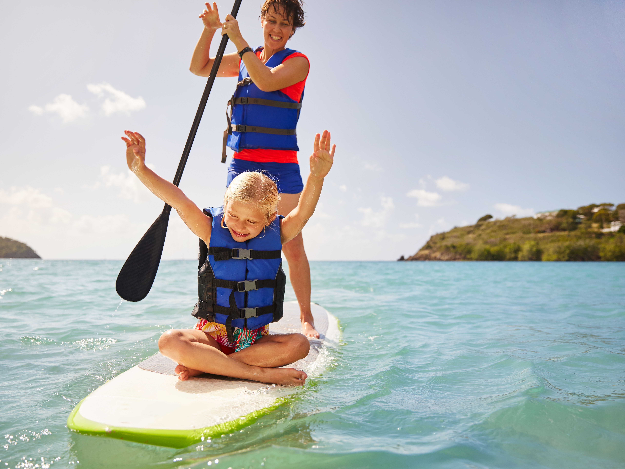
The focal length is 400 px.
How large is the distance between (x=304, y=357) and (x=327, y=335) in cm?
94

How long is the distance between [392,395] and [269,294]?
2.90 feet

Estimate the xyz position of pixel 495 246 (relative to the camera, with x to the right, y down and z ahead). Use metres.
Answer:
(21.96, 1.42, 47.07)

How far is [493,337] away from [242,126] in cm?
293

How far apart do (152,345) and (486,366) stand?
2578 mm

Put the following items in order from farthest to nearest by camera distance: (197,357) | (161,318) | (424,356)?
(161,318) → (424,356) → (197,357)

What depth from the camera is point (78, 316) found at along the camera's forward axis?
4.70 meters

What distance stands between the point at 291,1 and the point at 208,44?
75 centimetres

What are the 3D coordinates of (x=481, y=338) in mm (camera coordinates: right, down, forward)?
(1541, 953, 3588)

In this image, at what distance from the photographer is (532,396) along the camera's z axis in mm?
1994

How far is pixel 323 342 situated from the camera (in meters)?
3.07

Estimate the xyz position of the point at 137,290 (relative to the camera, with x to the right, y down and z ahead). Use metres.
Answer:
(-1.22, 0.39, 2.78)

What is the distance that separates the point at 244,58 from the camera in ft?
8.79

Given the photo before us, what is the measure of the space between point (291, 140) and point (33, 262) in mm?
47407

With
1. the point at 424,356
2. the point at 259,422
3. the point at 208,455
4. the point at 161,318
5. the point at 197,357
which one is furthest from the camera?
the point at 161,318

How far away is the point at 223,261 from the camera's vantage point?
2.29 meters

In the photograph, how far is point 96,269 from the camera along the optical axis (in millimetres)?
20126

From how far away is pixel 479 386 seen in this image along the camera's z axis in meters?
2.28

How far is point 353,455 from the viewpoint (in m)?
1.41

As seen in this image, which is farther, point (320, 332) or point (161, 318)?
point (161, 318)

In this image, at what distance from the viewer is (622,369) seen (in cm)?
258

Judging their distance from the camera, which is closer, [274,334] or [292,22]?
[274,334]

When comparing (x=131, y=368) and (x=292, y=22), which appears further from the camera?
(x=292, y=22)
